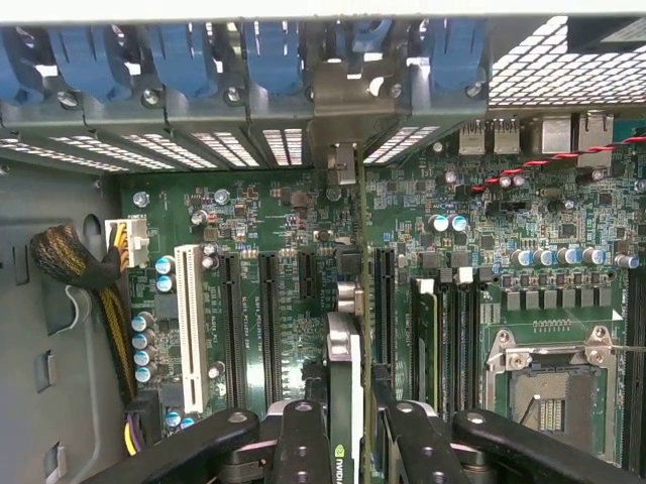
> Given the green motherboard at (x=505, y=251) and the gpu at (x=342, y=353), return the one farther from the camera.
the green motherboard
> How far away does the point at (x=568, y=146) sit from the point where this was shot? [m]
0.187 metres
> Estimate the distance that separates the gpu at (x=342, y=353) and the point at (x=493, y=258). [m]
0.119 metres
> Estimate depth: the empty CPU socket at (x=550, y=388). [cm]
22.3 centimetres
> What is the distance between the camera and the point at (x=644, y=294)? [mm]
221 millimetres
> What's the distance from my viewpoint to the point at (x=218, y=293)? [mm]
211 millimetres
